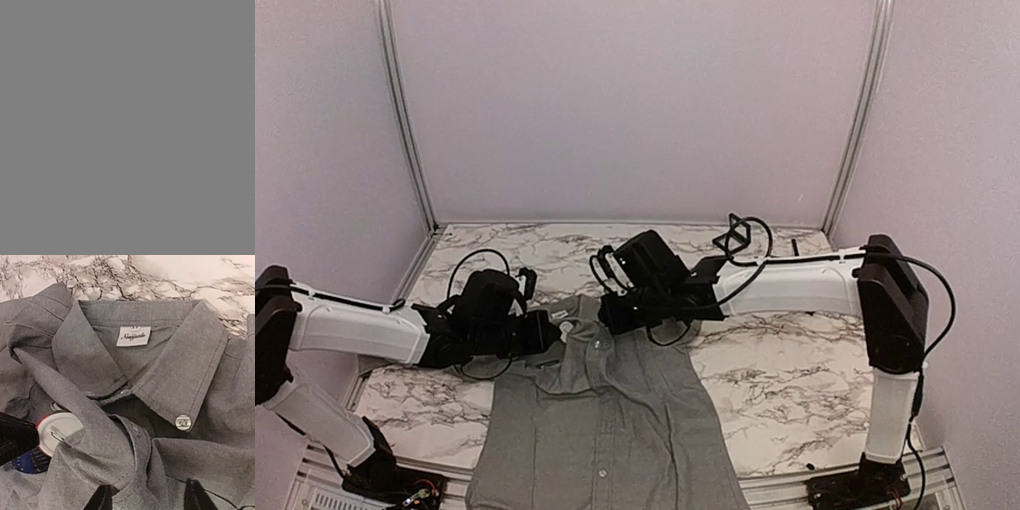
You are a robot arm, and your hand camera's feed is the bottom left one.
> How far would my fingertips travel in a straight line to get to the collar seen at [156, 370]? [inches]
4.3 in
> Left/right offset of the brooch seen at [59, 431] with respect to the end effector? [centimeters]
Left: 5.6 cm
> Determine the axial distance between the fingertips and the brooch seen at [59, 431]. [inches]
2.2 in
